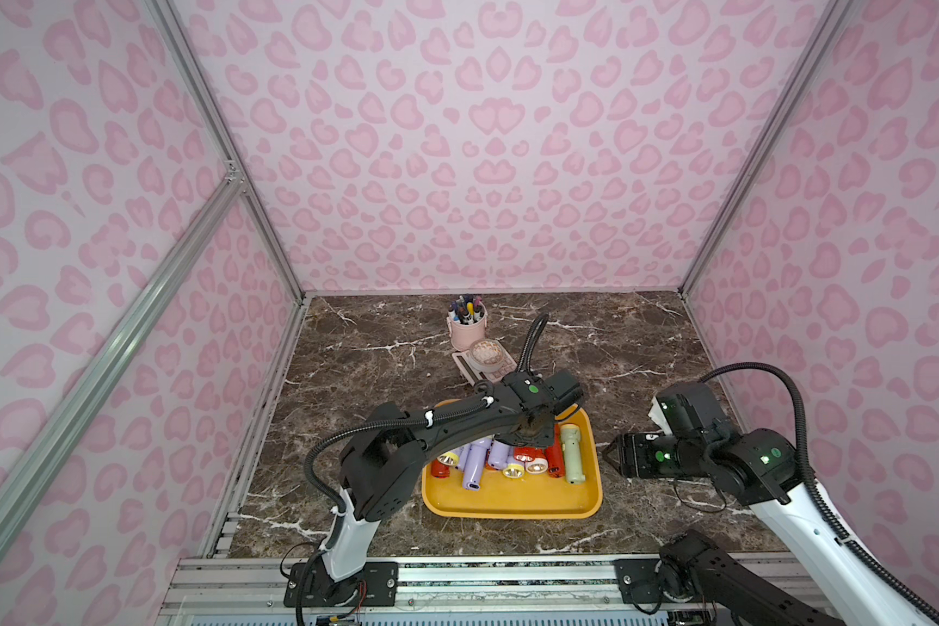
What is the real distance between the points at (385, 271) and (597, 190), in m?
0.626
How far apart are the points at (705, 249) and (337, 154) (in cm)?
99.6
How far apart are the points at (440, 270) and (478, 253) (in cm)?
12.8
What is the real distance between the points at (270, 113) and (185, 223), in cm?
29.3
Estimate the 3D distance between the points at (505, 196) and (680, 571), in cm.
85.8
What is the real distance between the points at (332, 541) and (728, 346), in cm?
105.1
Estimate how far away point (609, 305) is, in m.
1.196
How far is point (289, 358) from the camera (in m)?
1.105
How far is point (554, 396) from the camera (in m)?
0.669
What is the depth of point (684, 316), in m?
1.171
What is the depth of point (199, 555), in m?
0.831
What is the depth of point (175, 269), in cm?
72.7
